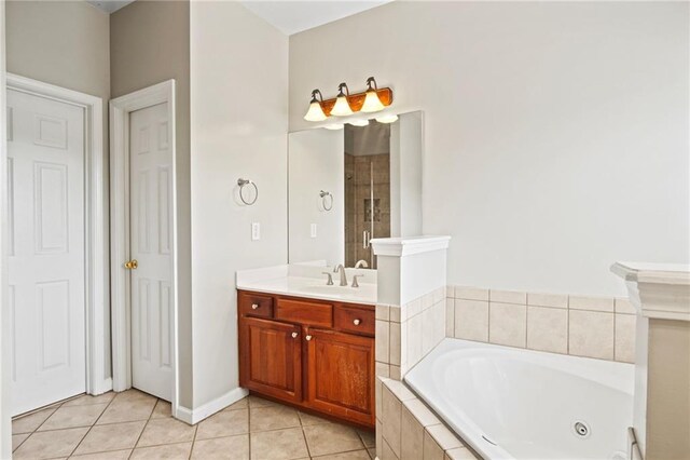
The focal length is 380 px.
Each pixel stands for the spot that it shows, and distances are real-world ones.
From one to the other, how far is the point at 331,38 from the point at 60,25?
179cm

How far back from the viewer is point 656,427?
0.71m

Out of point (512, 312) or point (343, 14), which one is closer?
point (512, 312)

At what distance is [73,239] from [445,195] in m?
2.53

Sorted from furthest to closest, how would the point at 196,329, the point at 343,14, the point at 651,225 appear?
the point at 343,14 > the point at 196,329 > the point at 651,225

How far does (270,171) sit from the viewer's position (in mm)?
2891

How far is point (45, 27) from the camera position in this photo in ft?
7.94

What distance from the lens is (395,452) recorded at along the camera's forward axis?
1.72 m

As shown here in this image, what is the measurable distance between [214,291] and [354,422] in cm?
117

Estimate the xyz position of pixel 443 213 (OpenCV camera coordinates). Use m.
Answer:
(0.63, -0.11, 2.43)

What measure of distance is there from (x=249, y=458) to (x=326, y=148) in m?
2.06

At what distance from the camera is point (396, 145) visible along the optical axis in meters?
2.58

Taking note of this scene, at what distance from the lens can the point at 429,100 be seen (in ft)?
8.12

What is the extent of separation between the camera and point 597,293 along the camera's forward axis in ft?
6.69

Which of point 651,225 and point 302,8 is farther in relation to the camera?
point 302,8

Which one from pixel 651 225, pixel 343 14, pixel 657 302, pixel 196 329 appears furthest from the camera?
pixel 343 14

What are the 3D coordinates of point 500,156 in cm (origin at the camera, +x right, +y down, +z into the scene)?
(92, -44, 225)

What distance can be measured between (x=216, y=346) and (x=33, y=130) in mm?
1788

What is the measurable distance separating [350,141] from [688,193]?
1.91 m

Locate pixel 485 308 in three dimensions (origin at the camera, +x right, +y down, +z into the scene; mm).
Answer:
(851, 473, 2305)

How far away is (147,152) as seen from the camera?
8.70 ft

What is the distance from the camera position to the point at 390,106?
8.58ft

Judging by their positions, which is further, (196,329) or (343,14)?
(343,14)
